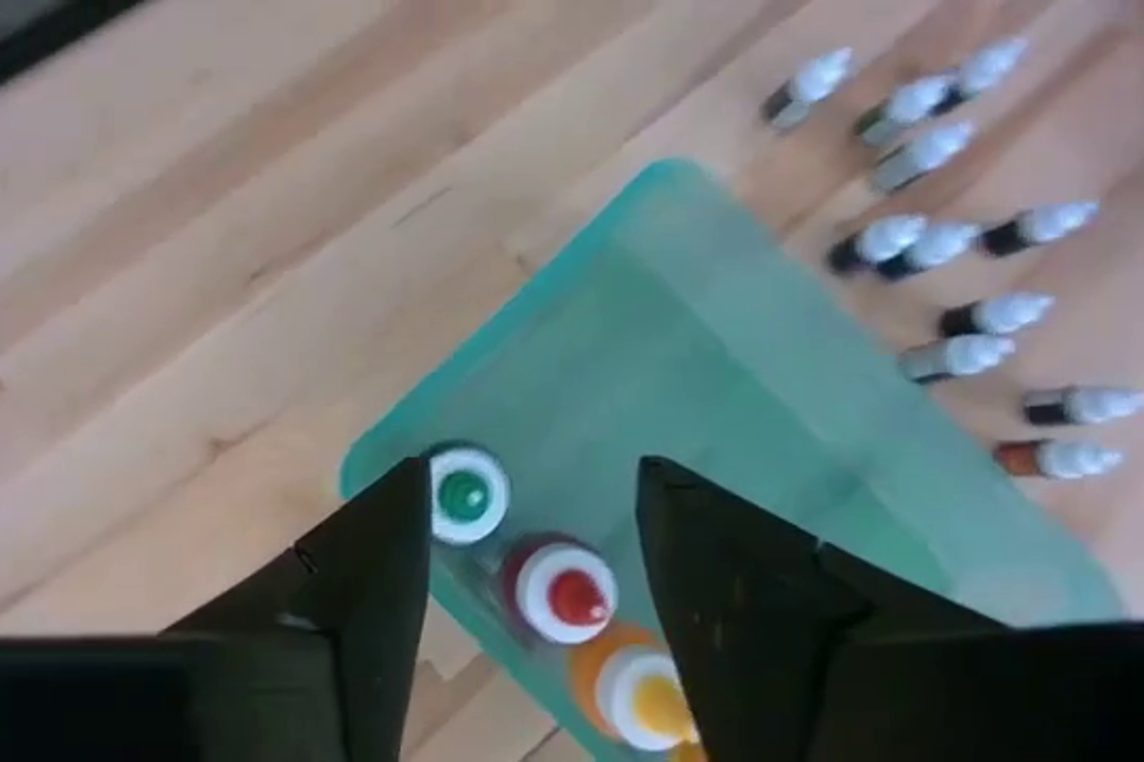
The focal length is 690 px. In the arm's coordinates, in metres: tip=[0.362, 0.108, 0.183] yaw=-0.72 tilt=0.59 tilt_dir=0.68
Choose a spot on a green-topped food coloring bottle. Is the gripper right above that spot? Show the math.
Green-topped food coloring bottle: at (465, 494)
Spot straight below the gripper: (483, 512)
Gap right in the picture ≈ -0.006 m
Gap up in the picture ≈ 0.005 m
Picture right, in the arm's axes = (cos(yaw), sin(yaw)) = (cos(-0.72), sin(-0.72)) = (0.752, -0.659)
Picture up, in the arm's axes = (-sin(yaw), cos(yaw)) = (0.659, 0.752)
Move = gap right · picture right + gap up · picture up = -0.006 · (0.752, -0.659) + 0.005 · (0.659, 0.752) = (-0.001, 0.008) m
Goal = tip + move = (0.362, 0.108) + (-0.001, 0.008) = (0.361, 0.116) m
Distance to move = √((-0.001)² + 0.008²) = 0.008 m
Lined up (within 0.02 m)? 0.008 < 0.02, so yes
